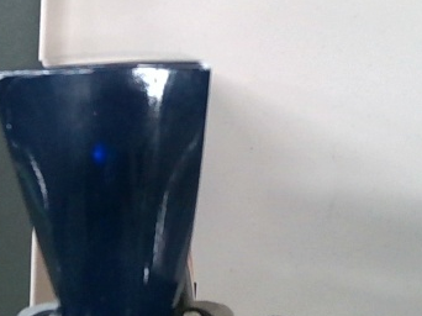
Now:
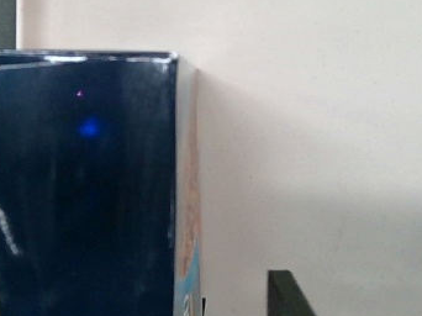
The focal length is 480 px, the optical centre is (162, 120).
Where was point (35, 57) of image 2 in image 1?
moved
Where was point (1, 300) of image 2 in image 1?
moved
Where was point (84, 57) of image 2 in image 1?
moved
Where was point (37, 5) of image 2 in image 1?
out of view
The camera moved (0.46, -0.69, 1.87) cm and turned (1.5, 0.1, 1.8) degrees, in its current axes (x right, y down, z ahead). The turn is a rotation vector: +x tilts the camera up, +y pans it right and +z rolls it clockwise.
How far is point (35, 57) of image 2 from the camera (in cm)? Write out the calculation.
Match in image 1: it moved, so can't triangulate
Depth: about 10.6 cm
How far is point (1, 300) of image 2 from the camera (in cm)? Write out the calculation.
Match in image 1: it moved, so can't triangulate
Depth: about 11.3 cm
